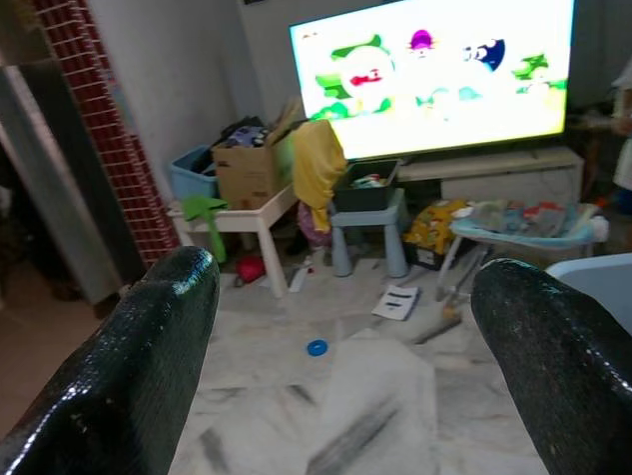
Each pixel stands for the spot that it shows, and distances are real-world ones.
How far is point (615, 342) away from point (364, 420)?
1117mm

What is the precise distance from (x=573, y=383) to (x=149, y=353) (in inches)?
2.68

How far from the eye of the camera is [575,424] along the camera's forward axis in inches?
2.56

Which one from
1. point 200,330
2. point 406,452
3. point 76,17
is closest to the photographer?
point 200,330

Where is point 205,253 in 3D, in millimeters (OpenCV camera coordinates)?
(-28, 4, 103)

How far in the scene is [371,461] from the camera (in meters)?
0.974

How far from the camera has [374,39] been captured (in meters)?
1.751

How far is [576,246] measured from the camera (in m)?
1.060

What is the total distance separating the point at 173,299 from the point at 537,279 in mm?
73

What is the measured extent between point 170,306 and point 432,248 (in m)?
1.554

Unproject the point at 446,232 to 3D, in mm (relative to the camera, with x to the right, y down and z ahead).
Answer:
(503, -19, 1554)

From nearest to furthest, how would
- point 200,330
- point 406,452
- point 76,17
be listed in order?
point 200,330
point 406,452
point 76,17

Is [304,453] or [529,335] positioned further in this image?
[304,453]

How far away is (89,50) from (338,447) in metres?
1.483

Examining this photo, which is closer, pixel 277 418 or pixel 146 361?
pixel 146 361

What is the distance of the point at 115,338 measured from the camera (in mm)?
63

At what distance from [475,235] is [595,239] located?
32.4 cm

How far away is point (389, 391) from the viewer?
113.7 centimetres

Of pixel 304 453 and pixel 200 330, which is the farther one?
pixel 304 453

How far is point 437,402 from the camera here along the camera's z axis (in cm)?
107.6

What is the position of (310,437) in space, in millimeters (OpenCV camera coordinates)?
(-15, 525, 1063)

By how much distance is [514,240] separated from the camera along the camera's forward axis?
42.14 inches

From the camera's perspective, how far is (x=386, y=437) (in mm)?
1019
